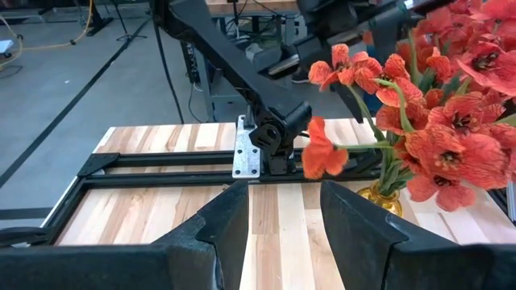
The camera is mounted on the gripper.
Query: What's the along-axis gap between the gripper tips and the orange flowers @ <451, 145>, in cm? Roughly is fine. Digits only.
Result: 4
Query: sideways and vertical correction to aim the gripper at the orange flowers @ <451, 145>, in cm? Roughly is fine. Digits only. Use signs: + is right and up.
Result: (10, 1)
